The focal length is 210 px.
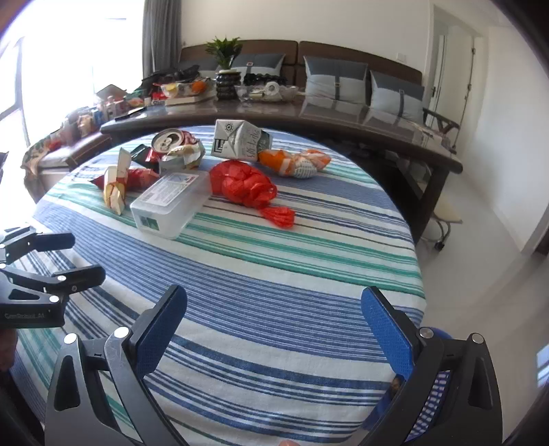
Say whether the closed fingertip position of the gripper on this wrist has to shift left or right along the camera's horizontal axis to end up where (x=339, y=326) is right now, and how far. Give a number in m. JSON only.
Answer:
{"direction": "right", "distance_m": 0.049}

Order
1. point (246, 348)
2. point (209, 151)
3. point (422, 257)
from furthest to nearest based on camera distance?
1. point (422, 257)
2. point (209, 151)
3. point (246, 348)

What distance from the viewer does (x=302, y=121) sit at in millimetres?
488

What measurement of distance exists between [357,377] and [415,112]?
6.979ft

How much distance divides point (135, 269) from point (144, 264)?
11mm

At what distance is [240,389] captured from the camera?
0.10m

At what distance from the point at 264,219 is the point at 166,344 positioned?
0.539 ft

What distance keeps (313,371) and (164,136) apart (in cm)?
34.4

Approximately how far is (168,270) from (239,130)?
6.50 inches

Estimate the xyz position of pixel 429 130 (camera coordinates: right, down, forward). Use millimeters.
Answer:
(1271, -784, 1236)

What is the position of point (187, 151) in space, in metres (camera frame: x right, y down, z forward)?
(-0.102, -0.091, 0.229)

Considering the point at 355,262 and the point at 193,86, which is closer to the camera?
the point at 355,262

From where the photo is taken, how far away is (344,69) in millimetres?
1418

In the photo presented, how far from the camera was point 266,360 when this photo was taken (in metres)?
0.12

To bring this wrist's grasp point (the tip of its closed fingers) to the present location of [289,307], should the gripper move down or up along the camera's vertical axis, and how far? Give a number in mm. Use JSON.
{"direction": "down", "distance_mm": 23}

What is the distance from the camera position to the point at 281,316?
0.473 ft

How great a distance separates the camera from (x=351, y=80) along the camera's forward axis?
1.44 metres

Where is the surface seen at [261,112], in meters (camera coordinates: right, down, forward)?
(-0.030, -0.317, 0.522)

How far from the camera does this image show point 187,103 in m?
0.69

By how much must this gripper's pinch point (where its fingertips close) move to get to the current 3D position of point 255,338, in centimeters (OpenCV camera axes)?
(-1.3, 3.9, 0.0)

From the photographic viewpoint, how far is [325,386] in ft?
0.34

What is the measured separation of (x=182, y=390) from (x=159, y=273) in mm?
100

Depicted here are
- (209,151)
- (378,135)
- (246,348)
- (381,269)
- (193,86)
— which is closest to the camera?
(246,348)

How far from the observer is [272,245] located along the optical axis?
19.8 cm

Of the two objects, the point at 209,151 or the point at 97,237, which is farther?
the point at 209,151

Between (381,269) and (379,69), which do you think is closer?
(381,269)

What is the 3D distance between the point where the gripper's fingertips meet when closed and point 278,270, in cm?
4.7
